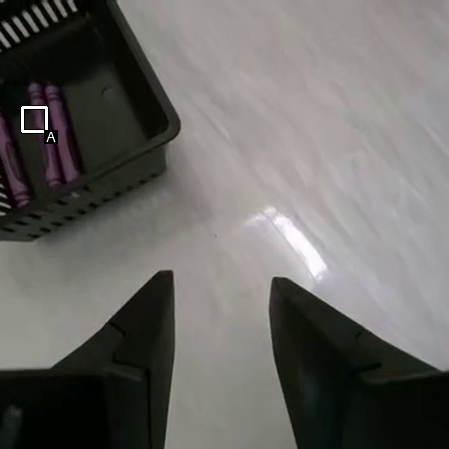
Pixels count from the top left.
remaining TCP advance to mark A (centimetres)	15
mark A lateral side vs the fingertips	left
